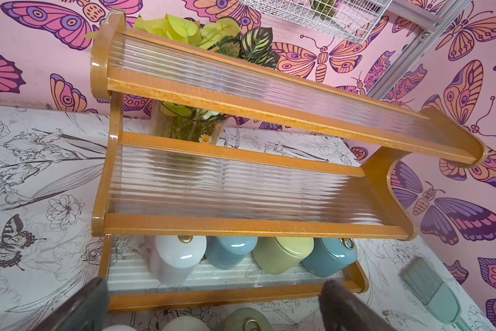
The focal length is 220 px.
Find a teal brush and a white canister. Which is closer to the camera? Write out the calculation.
Teal brush: at (423, 280), depth ≈ 51.0 cm
White canister: at (177, 251), depth ≈ 29.1 cm
Compare the depths: 29.1 < 51.0
Closer: white canister
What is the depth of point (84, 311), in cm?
7.6
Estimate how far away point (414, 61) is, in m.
0.69
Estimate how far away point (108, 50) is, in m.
0.16
